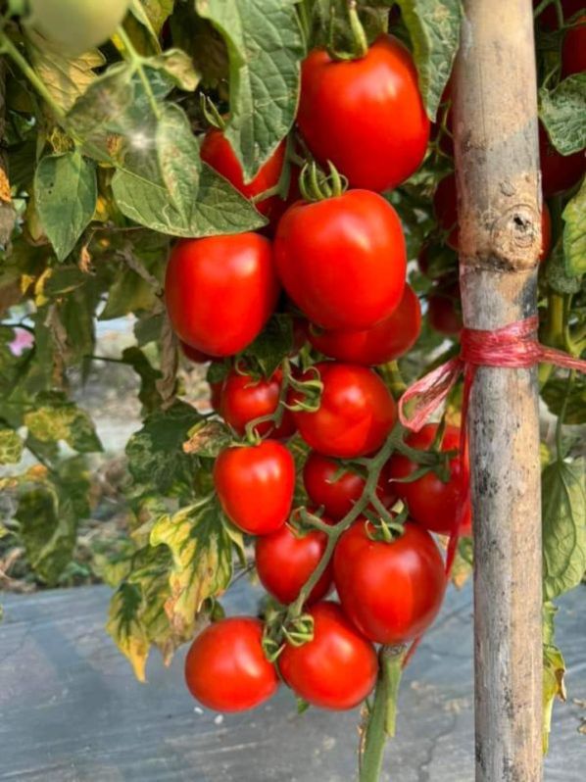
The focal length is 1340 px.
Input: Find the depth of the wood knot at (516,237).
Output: 23.5 in
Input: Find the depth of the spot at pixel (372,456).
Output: 27.2 in
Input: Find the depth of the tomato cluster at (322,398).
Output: 25.9 in
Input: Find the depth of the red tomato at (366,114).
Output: 22.5 in
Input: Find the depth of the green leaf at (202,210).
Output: 23.1 in
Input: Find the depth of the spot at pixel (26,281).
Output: 30.6 in
